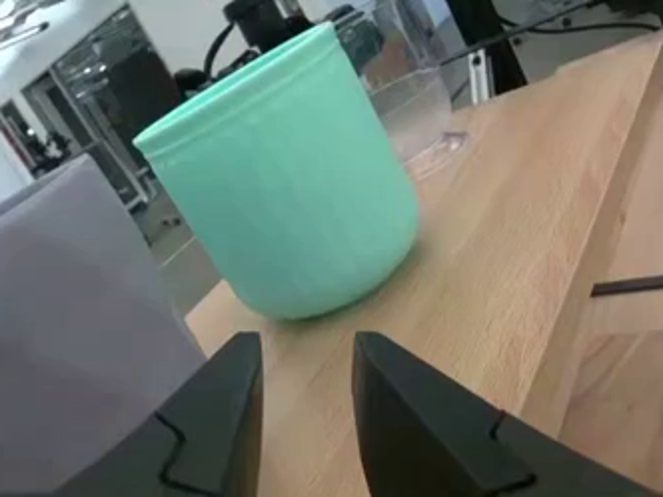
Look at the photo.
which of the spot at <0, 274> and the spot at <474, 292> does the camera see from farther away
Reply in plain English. The spot at <474, 292>.
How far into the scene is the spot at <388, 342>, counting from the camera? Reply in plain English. The depth is 0.104 metres.
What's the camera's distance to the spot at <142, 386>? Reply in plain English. Somewhere near 0.150 metres.
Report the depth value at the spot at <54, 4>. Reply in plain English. It's about 4.921 metres away.
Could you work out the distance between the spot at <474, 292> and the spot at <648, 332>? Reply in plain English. Estimated: 0.220 metres.
